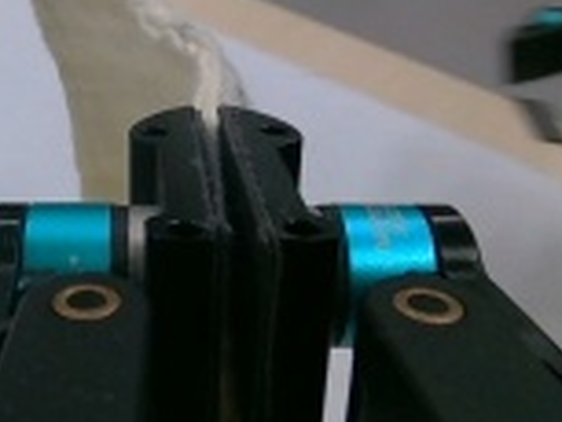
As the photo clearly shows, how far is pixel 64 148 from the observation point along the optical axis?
0.345m

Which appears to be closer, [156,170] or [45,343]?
[45,343]

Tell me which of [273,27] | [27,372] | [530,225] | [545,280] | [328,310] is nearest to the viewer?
[27,372]

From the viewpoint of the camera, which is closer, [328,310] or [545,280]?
[328,310]

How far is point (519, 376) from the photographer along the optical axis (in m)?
0.067

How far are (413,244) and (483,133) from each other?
0.408 meters

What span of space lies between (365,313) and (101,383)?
0.084 feet

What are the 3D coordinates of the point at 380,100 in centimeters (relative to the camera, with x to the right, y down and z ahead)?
(5.3, -6.2, 45.7)

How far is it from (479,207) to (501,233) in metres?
0.017

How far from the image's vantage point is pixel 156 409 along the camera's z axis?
0.081m

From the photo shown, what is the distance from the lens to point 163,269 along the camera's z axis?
0.078m

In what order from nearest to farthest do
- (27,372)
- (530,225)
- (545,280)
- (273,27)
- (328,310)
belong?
(27,372) → (328,310) → (545,280) → (530,225) → (273,27)

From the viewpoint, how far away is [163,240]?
0.252ft

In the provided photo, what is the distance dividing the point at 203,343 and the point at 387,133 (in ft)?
1.180

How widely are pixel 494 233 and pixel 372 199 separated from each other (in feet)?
0.185

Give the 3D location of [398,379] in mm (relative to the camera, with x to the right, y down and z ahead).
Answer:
(9, 13, 68)

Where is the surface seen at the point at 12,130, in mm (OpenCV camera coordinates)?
(-121, -36, 344)

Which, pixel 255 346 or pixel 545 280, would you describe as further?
pixel 545 280

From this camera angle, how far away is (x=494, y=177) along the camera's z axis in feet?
1.406

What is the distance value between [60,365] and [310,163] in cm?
33.3

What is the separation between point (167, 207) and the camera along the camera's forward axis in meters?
0.081

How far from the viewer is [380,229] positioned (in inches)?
3.37

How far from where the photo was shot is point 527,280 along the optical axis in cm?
37.1
